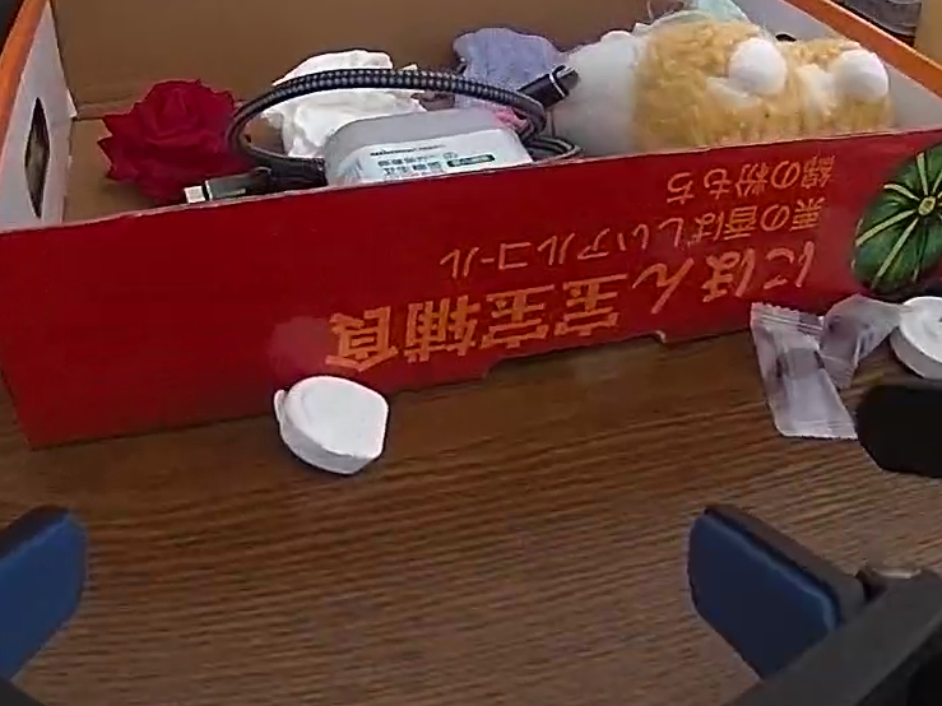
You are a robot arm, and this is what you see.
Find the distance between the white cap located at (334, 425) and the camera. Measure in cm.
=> roughly 24.1cm
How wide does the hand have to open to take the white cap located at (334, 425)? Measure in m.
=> roughly 0.028m
